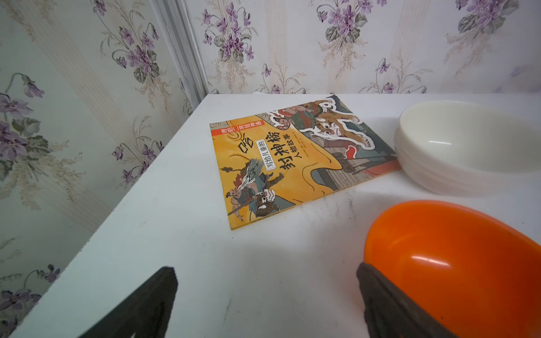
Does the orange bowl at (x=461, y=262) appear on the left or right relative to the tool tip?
Right, as far as I can tell.

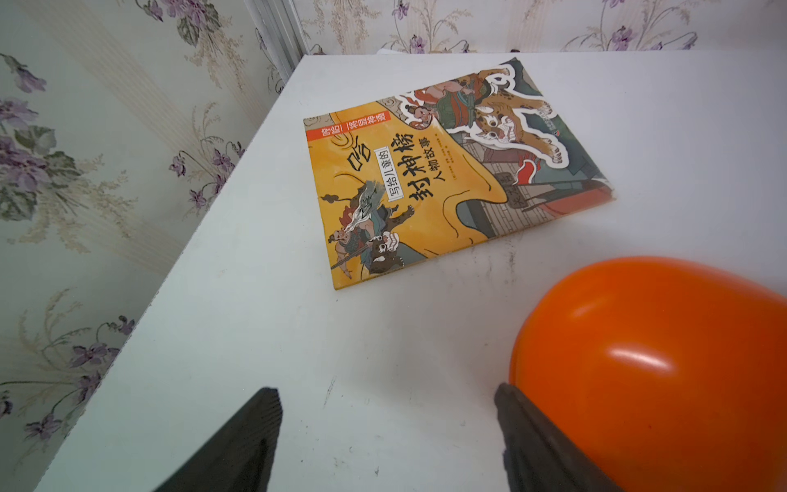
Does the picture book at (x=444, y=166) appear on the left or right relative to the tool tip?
Right, as far as I can tell.

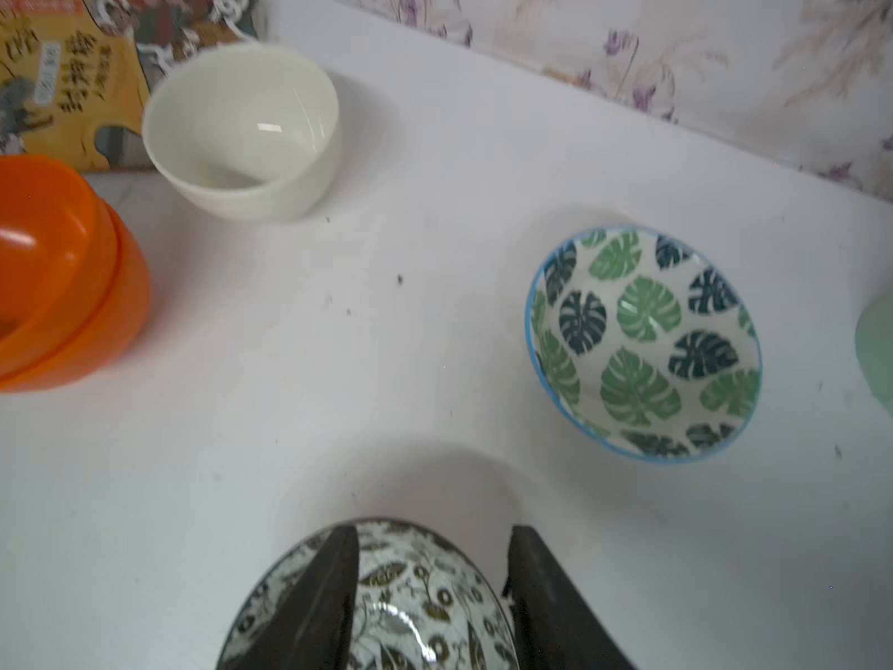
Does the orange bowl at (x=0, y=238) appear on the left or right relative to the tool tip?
Left, as far as I can tell.

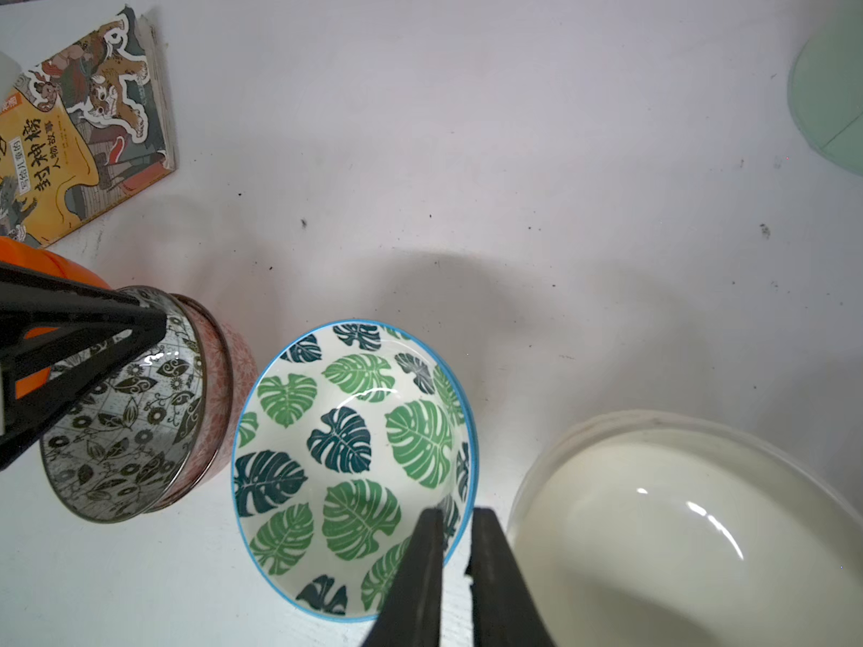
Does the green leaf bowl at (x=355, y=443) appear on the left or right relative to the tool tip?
Left, as far as I can tell.

